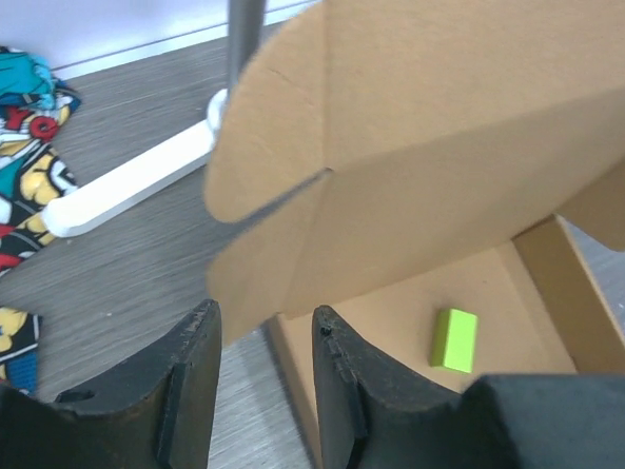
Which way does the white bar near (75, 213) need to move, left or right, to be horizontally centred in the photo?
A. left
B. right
B

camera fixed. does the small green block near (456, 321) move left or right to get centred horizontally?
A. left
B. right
A

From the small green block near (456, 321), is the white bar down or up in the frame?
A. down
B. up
B

